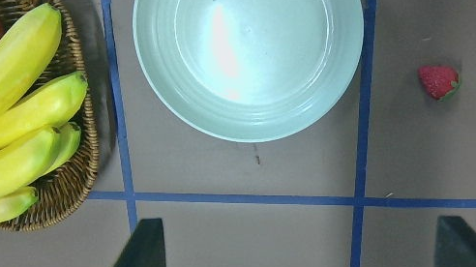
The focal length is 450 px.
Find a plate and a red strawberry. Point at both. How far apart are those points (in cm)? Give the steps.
Plate: pixel (247, 12), depth ≈ 40.1 cm
Red strawberry: pixel (438, 79), depth ≈ 38.7 cm
Difference across the image ≈ 17.6 cm
Depth difference = 40.1 − 38.7 = 1.4 cm
Total distance = √(difference across the image² + depth difference²) = √(17.6² + 1.4²) = 17.7 cm
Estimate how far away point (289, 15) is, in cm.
39.9
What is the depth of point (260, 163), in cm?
45.5
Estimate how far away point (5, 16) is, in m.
0.426
